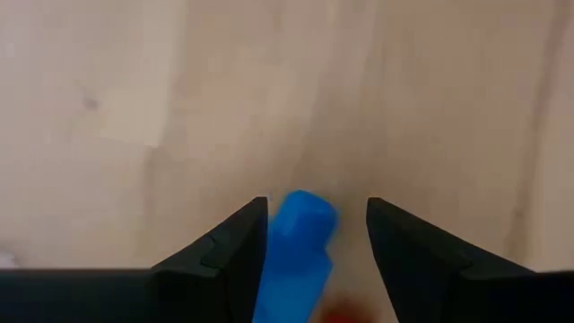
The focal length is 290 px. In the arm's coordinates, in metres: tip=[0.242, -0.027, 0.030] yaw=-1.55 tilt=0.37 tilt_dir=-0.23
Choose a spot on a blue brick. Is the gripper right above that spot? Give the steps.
Blue brick: at (298, 244)
Where the gripper would land: (308, 207)
Offset right in the image ≈ -0.005 m
Offset up in the image ≈ -0.016 m
Image right, in the arm's axes = (cos(yaw), sin(yaw)) = (cos(-1.55), sin(-1.55)) = (0.021, -1.000)
Image up, in the arm's axes = (-sin(yaw), cos(yaw)) = (1.000, 0.021)
Move = offset right · image right + offset up · image up = -0.005 · (0.021, -1.000) + (-0.016) · (1.000, 0.021) = (-0.016, 0.005) m
Goal = tip + move = (0.242, -0.027) + (-0.016, 0.005) = (0.226, -0.022) m
Distance to move = √((-0.016)² + 0.005²) = 0.017 m
Lined up (within 0.02 m)? 0.017 < 0.02, so yes
